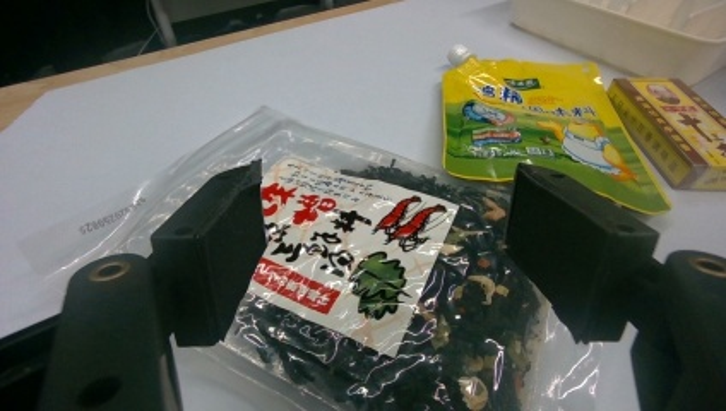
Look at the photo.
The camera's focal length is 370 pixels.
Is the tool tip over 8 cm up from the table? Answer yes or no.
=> yes
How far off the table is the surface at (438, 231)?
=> Its height is 2.5 cm.
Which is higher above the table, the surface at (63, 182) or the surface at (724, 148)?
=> It's the surface at (724, 148).
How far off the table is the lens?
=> It's 17.9 cm up.
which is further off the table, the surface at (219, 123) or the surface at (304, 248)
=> It's the surface at (304, 248).
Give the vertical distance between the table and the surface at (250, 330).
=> It's 1.9 cm up.
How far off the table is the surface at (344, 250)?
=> Its height is 2.5 cm.
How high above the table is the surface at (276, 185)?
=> It's 1.8 cm up.
